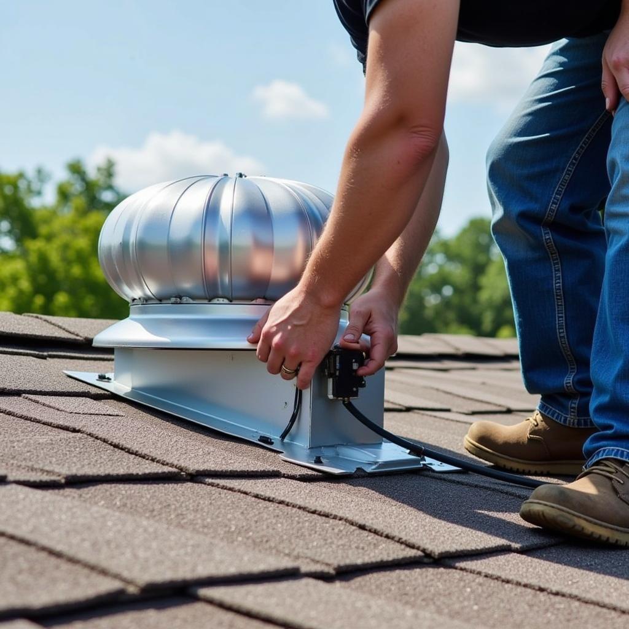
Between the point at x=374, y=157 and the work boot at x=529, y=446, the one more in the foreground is the point at x=374, y=157.
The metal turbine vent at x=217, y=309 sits 6.5 feet from the camera.
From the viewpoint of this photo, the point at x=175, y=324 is 6.5 feet away.
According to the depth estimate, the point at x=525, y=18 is 5.8 feet from the camera.
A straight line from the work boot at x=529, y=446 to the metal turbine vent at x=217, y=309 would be 1.8 feet long.
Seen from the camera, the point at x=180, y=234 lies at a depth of 6.4 feet.
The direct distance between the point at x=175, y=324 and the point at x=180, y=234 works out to 0.5 feet.
